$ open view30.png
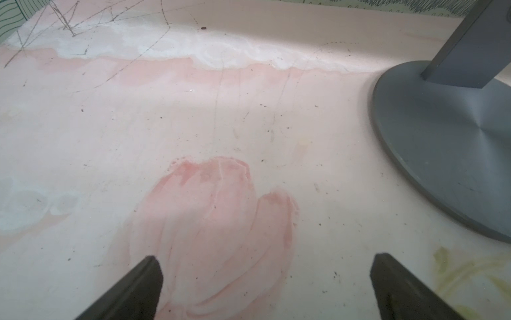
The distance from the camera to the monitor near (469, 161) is 17.9 cm.
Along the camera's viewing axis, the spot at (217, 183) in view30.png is 17.3 cm out.
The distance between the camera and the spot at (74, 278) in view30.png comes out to 14.0 cm.
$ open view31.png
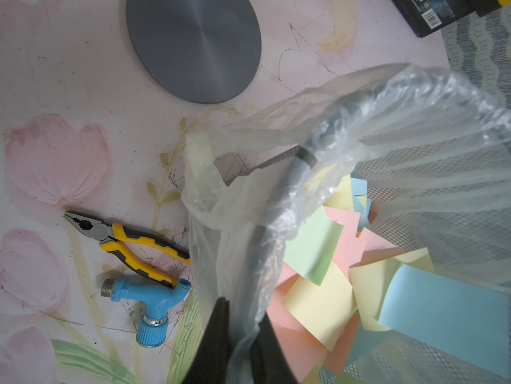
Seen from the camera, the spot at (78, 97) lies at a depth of 25.6 cm.
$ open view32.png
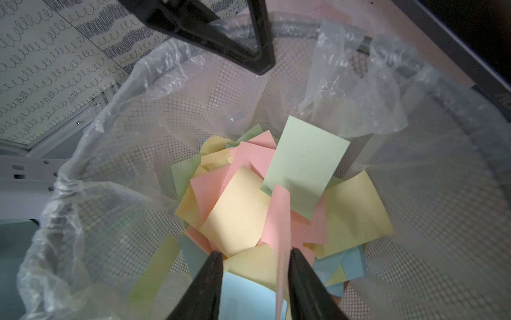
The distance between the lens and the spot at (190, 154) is 20.8 cm.
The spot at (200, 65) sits 13.6 cm from the camera.
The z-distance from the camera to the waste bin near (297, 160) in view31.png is 8.4 cm.
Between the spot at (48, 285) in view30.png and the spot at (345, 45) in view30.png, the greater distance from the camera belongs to the spot at (345, 45) in view30.png.
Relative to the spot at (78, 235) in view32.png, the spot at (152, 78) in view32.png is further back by 2.3 cm.
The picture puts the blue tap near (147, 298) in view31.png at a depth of 27.7 cm.
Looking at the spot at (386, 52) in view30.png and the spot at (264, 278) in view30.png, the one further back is the spot at (386, 52) in view30.png.
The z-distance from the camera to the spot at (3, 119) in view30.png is 19.7 cm.
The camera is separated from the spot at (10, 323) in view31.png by 23.5 cm.
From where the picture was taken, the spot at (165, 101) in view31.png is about 30.0 cm away.
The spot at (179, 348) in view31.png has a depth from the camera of 31.8 cm.
